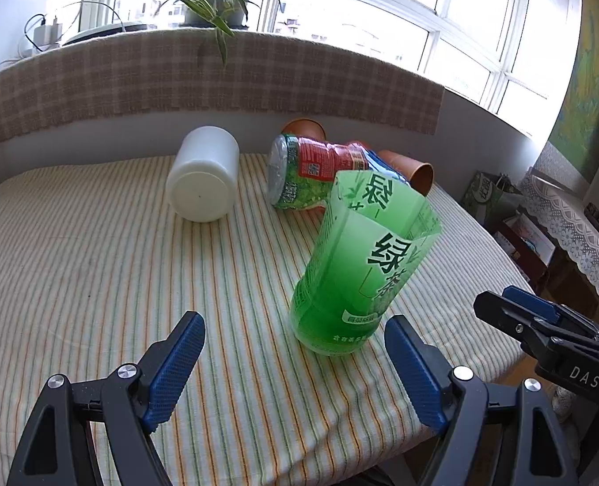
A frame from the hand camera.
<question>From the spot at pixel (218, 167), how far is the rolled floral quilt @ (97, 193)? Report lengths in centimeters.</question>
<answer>Can't see any rolled floral quilt.</answer>
<question>Camera distance of the green cup? Report lengths in centimeters.</question>
<answer>12.9</answer>
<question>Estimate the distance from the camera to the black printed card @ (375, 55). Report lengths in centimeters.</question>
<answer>No black printed card visible.</answer>
<question>How far off is the striped cloth @ (70, 275) from whoever took this picture? Report lengths in centimeters.</question>
<answer>17.7</answer>
